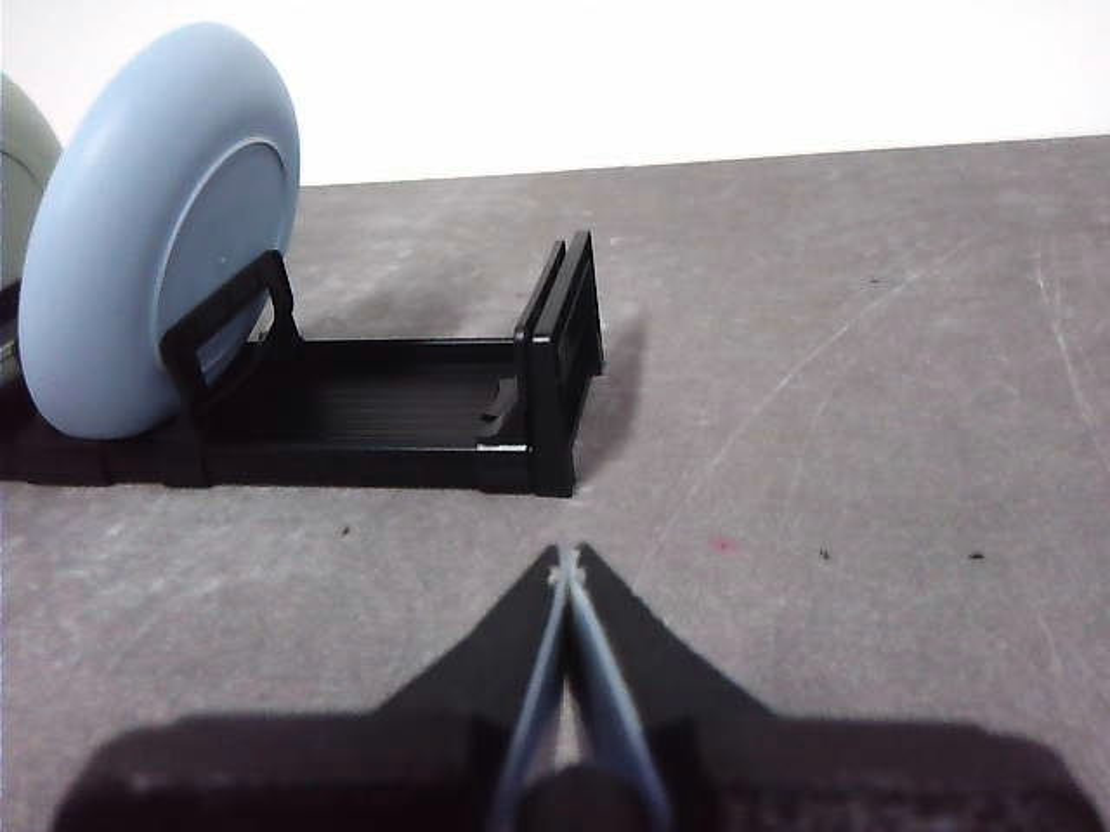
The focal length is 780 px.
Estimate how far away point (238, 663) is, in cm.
28.0
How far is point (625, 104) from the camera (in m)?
0.730
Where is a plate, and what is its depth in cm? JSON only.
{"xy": [176, 181], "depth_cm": 30.0}
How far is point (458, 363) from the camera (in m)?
0.438
